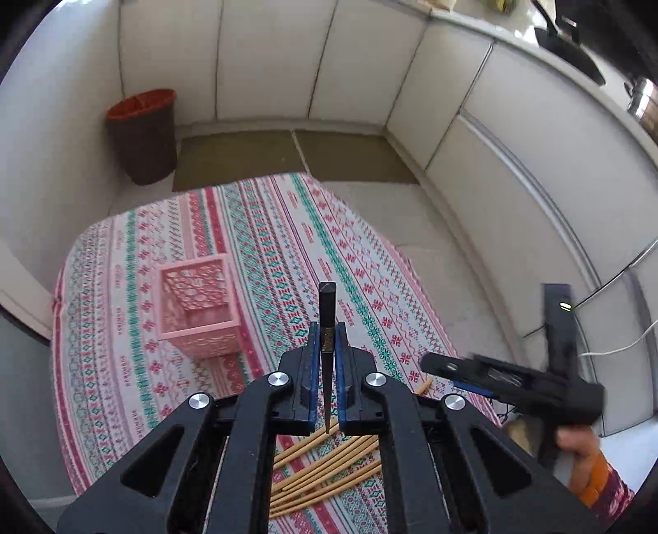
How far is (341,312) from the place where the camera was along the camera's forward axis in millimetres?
343

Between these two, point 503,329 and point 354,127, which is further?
point 354,127

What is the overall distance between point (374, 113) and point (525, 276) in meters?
0.982

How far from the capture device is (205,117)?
2.724 feet

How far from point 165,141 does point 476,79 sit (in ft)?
3.558

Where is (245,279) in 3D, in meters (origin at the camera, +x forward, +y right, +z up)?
(0.335, -0.114, -0.015)

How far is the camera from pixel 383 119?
1.105 meters

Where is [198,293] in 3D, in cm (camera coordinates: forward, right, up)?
(25.6, -14.6, -2.7)

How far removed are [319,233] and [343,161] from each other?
727 millimetres

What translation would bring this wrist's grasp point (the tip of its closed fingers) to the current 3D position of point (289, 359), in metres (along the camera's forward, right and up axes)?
(-0.033, -0.016, -0.002)

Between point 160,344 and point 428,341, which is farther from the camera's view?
point 428,341

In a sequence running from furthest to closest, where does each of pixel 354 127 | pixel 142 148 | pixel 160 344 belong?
pixel 354 127 → pixel 142 148 → pixel 160 344

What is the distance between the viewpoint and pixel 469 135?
0.694 m

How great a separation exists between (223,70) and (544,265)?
1260 millimetres

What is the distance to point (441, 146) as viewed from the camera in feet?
2.724

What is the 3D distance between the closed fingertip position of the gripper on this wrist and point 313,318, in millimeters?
201

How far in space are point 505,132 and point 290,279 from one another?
2.518 feet

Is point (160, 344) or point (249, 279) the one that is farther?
point (249, 279)

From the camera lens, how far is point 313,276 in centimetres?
36.3

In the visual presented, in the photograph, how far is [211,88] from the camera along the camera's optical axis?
2.384ft

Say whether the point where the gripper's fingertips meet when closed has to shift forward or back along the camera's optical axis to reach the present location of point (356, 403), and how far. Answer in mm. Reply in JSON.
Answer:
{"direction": "back", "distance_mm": 57}

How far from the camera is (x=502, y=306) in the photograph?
28.19 inches

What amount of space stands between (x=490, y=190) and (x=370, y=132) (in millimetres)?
736

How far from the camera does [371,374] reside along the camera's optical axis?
0.270 ft

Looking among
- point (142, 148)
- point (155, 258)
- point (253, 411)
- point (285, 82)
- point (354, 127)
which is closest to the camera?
point (253, 411)

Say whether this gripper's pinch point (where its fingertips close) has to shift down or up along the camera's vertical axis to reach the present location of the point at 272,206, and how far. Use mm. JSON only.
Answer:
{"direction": "up", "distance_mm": 138}

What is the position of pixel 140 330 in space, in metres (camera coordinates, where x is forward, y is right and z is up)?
(0.256, -0.245, -0.080)
